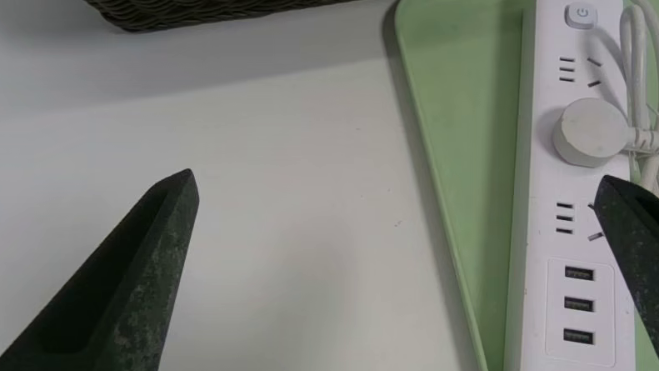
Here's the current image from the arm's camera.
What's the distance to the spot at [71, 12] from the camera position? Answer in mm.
Approx. 362 millimeters.

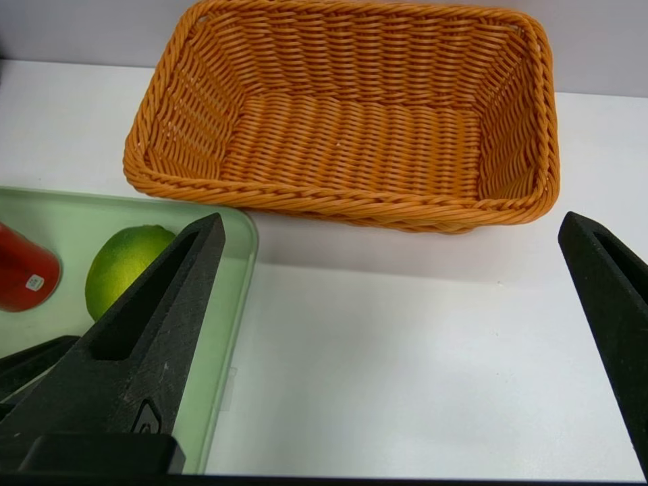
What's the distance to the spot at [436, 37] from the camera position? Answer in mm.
Approx. 357 millimeters.

